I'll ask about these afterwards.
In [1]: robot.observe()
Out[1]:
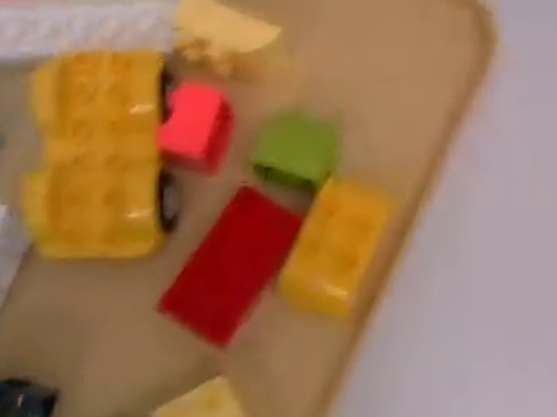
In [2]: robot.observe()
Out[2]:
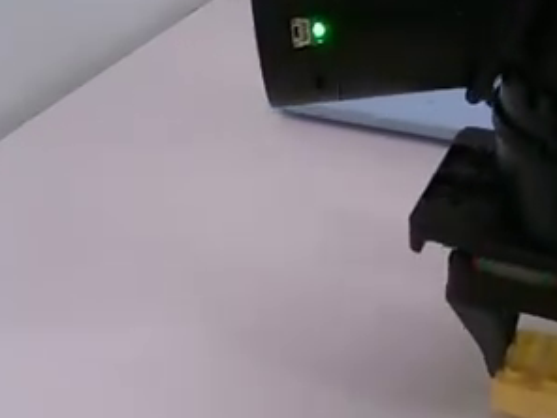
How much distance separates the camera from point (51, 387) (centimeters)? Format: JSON {"estimate_cm": 35.4}
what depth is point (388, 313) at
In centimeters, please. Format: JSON {"estimate_cm": 38.0}
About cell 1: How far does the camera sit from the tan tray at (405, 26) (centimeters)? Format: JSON {"estimate_cm": 33.4}
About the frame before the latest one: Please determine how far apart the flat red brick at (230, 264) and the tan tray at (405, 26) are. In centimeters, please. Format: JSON {"estimate_cm": 14.6}
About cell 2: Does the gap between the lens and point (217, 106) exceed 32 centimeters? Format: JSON {"estimate": true}
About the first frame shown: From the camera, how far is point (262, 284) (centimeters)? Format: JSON {"estimate_cm": 29.9}
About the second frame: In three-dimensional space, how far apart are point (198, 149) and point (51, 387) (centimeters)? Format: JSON {"estimate_cm": 23.4}
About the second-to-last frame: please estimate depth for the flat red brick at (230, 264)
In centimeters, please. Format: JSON {"estimate_cm": 29.9}
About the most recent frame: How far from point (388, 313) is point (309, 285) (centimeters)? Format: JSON {"estimate_cm": 4.9}
